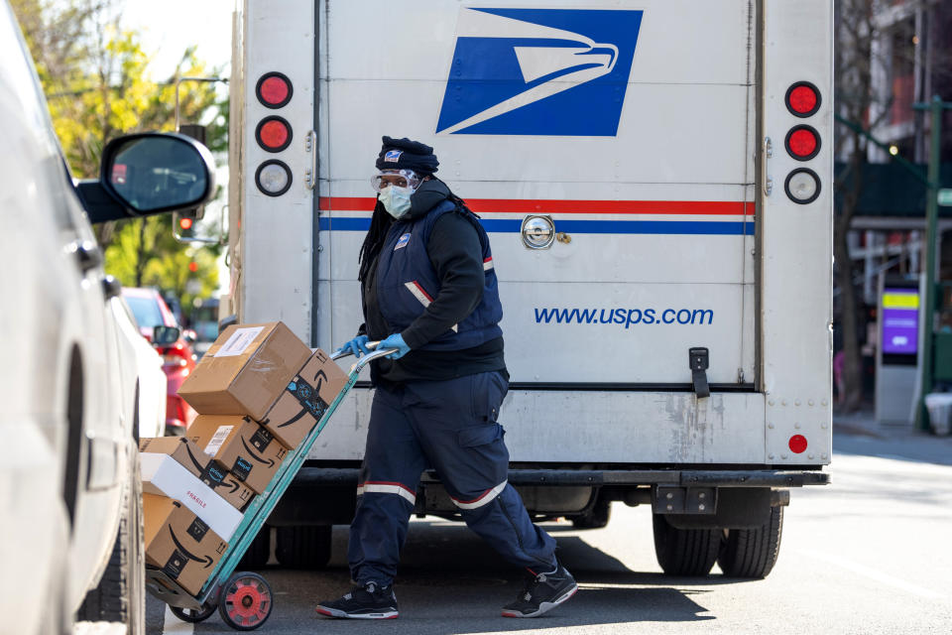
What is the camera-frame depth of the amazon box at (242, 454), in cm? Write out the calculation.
Edge pixels: (198, 415), (275, 474)
Actual span across the line of sight ≈ 36.3 cm
Apparent span = √((275 - 198)² + (474 - 415)²) = 97 px
Focal length ≈ 2900 px
Depth = focal length · actual span / apparent span = 2900 · 36.3 / 97 = 1085.3 cm
